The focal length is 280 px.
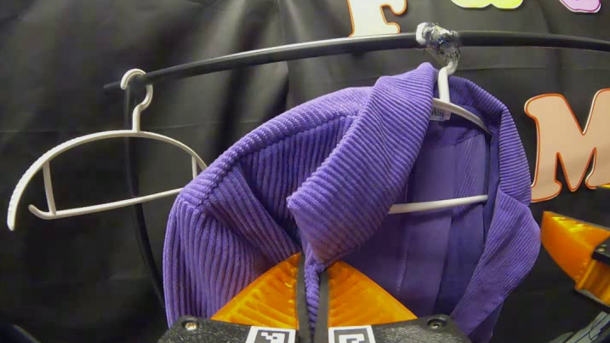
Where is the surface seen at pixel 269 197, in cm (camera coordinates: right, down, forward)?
(-1.9, 1.6, 14.6)

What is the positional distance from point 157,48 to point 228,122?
27.3 cm

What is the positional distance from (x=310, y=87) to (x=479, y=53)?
49.8 centimetres

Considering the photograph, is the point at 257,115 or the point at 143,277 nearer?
the point at 143,277

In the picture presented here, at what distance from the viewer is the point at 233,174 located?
135mm

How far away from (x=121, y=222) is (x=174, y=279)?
48.1cm

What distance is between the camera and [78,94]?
36.3 centimetres

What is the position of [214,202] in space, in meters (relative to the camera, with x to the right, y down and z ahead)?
(-0.044, 0.019, 0.129)

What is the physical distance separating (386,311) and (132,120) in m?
0.351

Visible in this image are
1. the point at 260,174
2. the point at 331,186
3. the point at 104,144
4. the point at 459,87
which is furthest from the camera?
the point at 104,144

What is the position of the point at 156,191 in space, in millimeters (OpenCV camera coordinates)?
(-319, 59, 527)

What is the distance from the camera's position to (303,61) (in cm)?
77.2

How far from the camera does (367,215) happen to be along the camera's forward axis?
0.134 metres

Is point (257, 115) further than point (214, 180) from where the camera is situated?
Yes

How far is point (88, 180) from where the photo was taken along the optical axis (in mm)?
411

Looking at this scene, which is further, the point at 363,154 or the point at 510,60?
the point at 510,60

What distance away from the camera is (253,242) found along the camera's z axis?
141mm

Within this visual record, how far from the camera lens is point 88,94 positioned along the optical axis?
1.250 feet

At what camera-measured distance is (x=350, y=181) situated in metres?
0.126

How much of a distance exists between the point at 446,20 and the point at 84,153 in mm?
921

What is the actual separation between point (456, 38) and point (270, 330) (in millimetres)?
277

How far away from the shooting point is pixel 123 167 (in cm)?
47.0

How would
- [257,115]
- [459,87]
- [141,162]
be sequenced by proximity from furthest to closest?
[257,115]
[141,162]
[459,87]
